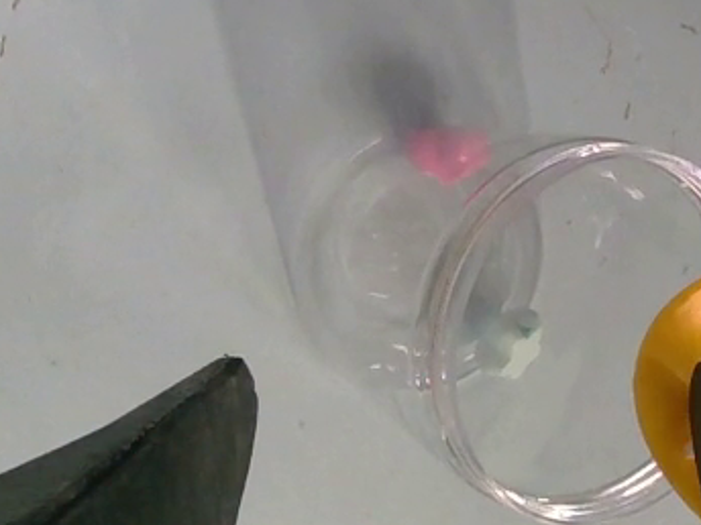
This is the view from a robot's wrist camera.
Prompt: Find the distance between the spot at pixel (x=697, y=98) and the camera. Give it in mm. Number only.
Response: 294

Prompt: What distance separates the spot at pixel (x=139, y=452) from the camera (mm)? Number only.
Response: 105

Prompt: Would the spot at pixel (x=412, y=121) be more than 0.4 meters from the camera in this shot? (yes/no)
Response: No

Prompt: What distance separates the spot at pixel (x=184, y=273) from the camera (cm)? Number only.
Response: 24.6

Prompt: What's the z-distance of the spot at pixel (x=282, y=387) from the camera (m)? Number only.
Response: 0.261

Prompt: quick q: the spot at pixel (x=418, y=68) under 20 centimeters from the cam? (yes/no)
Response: No

